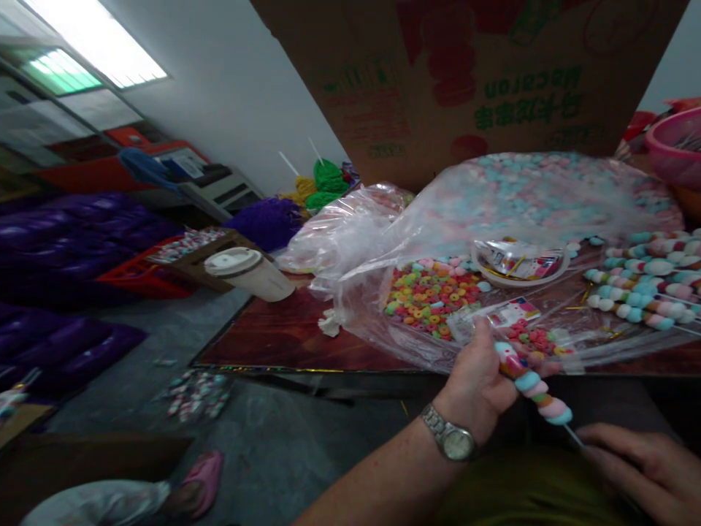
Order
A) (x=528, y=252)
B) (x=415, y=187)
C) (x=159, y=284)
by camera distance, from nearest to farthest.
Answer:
1. (x=528, y=252)
2. (x=415, y=187)
3. (x=159, y=284)

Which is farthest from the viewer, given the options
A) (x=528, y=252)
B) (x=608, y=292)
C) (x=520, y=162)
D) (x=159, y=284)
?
(x=159, y=284)

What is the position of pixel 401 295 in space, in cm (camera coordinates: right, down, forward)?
(9.4, 8.1, 43.3)

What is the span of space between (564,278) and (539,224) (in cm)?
18.3

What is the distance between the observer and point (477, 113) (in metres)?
0.468

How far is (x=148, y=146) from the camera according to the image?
2.420m

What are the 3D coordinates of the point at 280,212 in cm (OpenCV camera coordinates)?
(-51.3, -54.5, 222.2)

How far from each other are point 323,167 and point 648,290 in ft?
6.991

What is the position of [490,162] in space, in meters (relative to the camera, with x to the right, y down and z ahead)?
(0.318, -0.318, 0.476)

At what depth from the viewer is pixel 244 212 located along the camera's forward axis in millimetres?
2316

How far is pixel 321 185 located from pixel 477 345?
207.9cm

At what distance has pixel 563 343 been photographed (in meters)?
0.250

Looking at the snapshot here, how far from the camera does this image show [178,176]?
7.748 feet

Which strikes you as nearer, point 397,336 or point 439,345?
point 439,345

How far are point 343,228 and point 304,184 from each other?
6.028 feet

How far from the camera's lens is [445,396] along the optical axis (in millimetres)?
200

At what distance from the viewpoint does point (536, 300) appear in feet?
1.044

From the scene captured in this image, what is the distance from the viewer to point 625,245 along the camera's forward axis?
0.988ft

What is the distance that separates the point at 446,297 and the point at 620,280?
0.287 m

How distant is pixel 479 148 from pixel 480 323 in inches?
23.68

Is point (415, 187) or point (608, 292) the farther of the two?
point (415, 187)

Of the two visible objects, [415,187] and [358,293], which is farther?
[415,187]

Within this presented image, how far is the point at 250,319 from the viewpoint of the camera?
57.7cm
